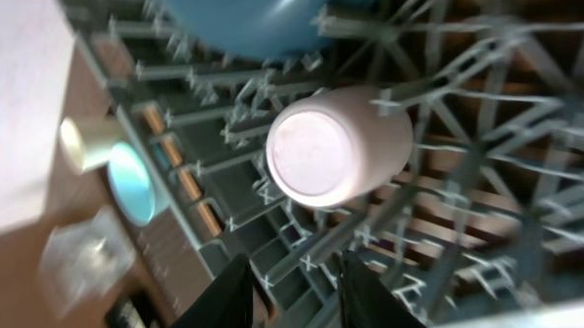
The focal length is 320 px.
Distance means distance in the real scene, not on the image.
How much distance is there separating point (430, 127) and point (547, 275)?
0.121 m

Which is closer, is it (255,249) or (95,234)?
(255,249)

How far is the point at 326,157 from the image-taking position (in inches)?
6.71

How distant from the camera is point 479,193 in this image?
0.216 m

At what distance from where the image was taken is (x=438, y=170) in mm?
231

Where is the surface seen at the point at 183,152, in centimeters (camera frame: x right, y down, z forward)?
(-11.0, -1.2, 32.3)

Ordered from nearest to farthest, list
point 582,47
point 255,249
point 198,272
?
point 582,47
point 255,249
point 198,272

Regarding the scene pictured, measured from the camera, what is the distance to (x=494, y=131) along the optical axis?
200mm

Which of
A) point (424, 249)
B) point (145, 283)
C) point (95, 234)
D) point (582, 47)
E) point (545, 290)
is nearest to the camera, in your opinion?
point (582, 47)

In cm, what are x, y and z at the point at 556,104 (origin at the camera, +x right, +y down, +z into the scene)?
(14.6, -3.3, 17.5)

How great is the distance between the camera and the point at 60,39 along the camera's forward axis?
53.6cm

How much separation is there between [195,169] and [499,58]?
264mm

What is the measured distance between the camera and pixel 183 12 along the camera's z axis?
0.689 ft

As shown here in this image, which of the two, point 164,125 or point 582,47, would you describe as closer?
point 582,47

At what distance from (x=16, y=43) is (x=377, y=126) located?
61.0 centimetres

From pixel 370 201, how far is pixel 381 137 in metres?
0.109

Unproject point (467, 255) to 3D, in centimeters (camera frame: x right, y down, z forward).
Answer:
(12.9, 6.7, 23.2)

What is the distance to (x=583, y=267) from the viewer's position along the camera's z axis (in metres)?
0.195

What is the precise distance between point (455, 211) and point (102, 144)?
0.454 metres

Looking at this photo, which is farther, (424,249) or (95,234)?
(95,234)

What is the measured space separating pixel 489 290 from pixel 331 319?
0.130 meters

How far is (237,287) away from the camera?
7.2cm

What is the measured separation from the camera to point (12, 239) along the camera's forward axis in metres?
1.043
